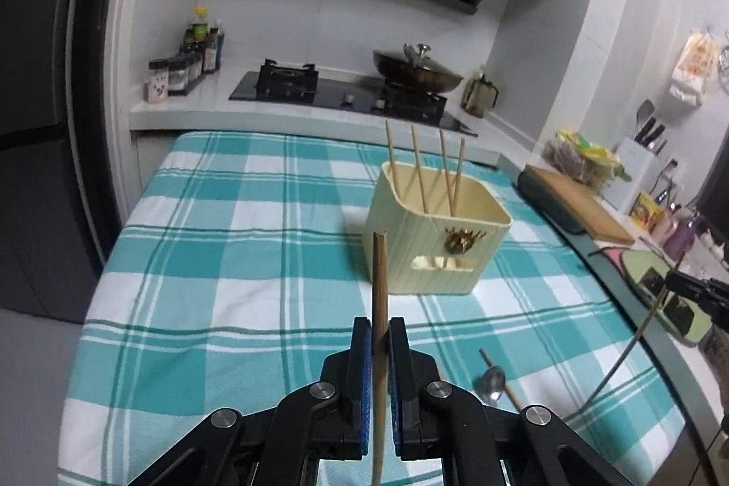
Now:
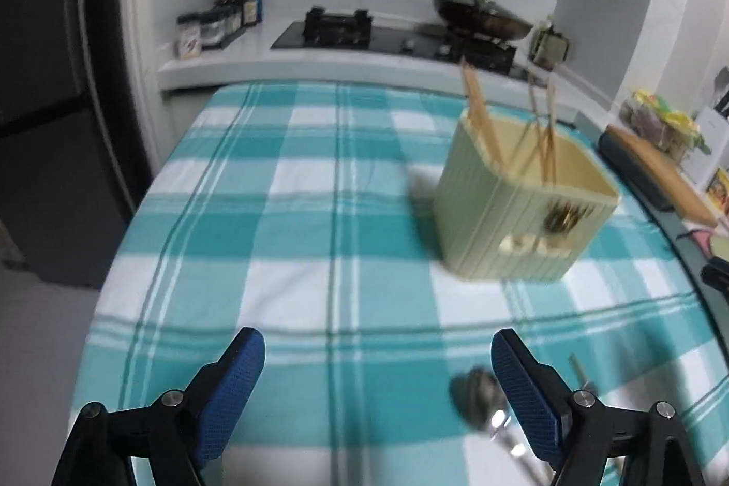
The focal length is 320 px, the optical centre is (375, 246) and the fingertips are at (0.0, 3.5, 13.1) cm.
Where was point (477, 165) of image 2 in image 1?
[392, 201]
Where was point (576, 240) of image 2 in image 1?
[477, 259]
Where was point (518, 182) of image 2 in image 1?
[422, 213]
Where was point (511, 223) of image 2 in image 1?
[418, 246]
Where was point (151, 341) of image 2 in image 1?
[140, 340]
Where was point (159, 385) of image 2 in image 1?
[148, 374]
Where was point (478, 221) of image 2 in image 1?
[393, 246]
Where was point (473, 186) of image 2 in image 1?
[389, 218]
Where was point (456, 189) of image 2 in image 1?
[378, 222]
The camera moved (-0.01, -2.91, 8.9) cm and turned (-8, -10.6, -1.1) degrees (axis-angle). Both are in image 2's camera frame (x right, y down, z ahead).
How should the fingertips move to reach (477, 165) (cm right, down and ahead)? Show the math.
In image 1: (392, 201)
Lens distortion: too large to triangulate
Estimated depth ~ 25.2 cm
Right of the camera ~ 8.5 cm
Down from the camera ~ -6.8 cm
Offset = (right, down, depth) - fingertips = (8.5, -6.8, 25.2) - (0.0, 3.5, 13.1) = (8.5, -10.3, 12.1) cm
Would closing now pinch that exact spot? no
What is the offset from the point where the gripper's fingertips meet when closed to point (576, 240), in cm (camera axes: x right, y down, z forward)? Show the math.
In image 1: (477, 259)
Lens distortion: too large to triangulate
Estimated depth ~ 27.4 cm
Right of the camera ~ 19.9 cm
Down from the camera ~ -0.5 cm
Offset = (right, down, depth) - fingertips = (19.9, -0.5, 27.4) - (0.0, 3.5, 13.1) = (19.9, -4.0, 14.3) cm
Would closing now pinch that exact spot? no
